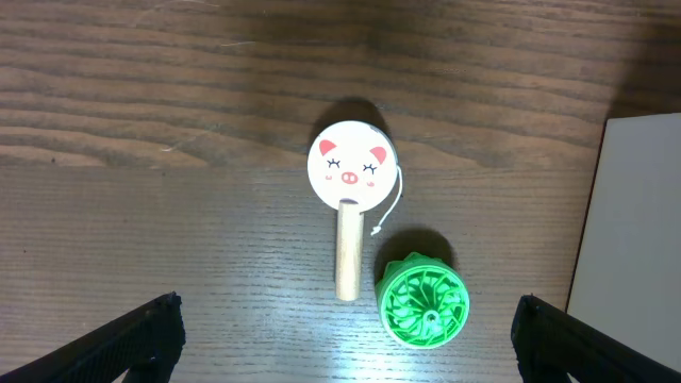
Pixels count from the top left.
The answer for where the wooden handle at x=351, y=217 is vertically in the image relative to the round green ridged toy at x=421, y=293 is up.
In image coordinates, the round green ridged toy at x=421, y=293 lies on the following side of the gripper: right.
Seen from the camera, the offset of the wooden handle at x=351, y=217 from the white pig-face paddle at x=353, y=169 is 0.1 cm left, 2.6 cm down and 0.4 cm forward.
